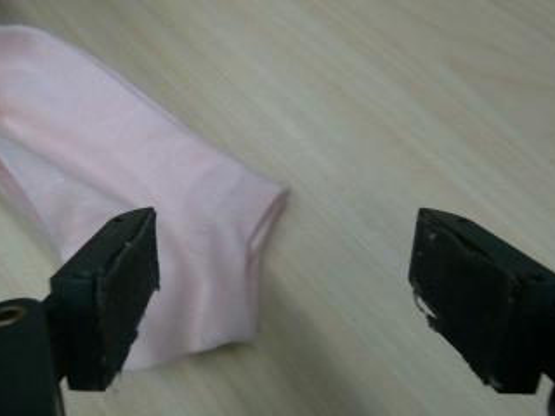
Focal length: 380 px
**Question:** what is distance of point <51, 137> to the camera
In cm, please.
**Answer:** 16.8 cm

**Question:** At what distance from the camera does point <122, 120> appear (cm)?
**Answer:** 16.9 cm

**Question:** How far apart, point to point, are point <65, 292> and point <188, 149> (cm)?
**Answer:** 11.6 cm

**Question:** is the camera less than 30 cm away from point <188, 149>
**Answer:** yes

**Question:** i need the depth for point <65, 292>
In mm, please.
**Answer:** 62 mm

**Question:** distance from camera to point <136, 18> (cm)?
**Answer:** 20.4 cm

